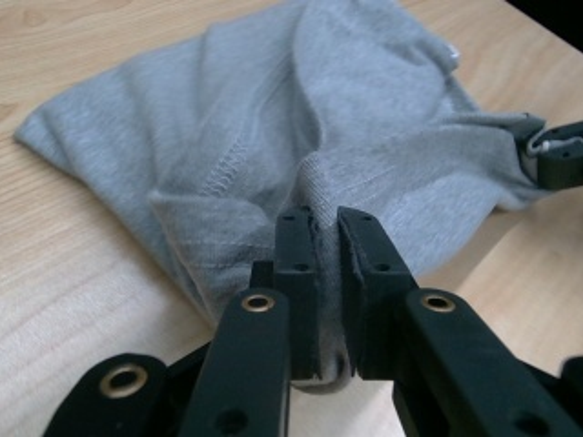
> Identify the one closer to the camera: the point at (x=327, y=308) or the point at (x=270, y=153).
Between the point at (x=327, y=308) and the point at (x=270, y=153), the one more in the foreground is the point at (x=327, y=308).
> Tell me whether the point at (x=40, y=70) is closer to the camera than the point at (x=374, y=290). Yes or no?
no
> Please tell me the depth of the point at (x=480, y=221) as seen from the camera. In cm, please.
The distance from the camera to the point at (x=480, y=221) comes out to 17.8cm.
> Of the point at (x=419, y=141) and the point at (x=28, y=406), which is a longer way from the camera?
Of the point at (x=419, y=141) and the point at (x=28, y=406), the one sitting further away is the point at (x=419, y=141).
